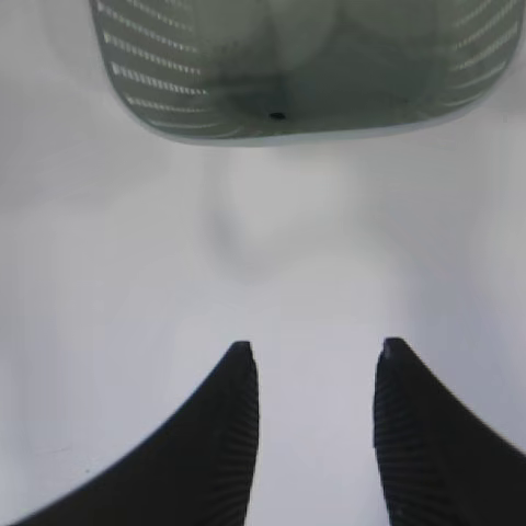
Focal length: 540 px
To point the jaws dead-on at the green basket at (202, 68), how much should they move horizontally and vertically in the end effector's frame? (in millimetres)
Move 52 millimetres left and 41 millimetres up.

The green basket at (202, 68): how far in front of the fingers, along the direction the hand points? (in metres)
Still 0.185 metres.

